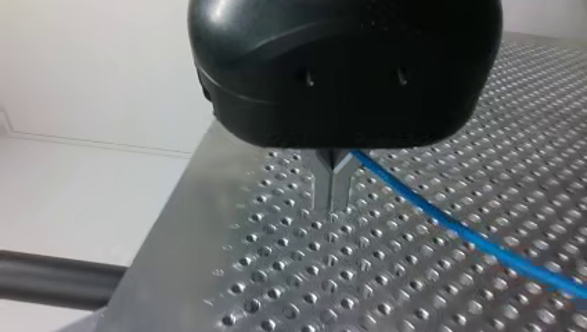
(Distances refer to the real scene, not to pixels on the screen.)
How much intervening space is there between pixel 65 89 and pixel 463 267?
1454 millimetres

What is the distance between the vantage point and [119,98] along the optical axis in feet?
4.527

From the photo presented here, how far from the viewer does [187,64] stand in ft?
4.233

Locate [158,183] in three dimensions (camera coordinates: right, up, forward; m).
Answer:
(-0.454, -0.013, 1.368)

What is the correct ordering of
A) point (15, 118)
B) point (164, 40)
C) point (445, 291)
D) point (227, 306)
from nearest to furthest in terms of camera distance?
point (227, 306), point (445, 291), point (164, 40), point (15, 118)

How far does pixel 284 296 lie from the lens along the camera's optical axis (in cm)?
22.8

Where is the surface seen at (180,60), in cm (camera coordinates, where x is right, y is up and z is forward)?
(-35.9, 36.3, 128.6)

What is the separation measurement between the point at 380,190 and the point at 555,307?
5.19 inches

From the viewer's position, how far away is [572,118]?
45.7cm

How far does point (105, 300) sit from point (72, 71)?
1.303 metres

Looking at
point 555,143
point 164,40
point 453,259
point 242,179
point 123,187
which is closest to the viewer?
point 453,259

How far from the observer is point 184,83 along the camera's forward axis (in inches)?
52.34

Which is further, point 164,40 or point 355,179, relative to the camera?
point 164,40

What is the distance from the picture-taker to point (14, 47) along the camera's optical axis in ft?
4.297

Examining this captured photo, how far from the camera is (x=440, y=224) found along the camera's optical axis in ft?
0.944

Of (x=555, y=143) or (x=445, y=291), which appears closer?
(x=445, y=291)

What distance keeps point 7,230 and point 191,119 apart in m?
0.608

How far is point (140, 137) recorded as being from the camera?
1.458 metres

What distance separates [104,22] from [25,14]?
0.243 metres

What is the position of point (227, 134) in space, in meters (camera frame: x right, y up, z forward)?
(-0.061, 0.038, 0.364)

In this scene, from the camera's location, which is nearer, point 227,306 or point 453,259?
point 227,306

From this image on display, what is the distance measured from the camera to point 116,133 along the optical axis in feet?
4.786

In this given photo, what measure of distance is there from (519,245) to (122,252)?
1.053 metres
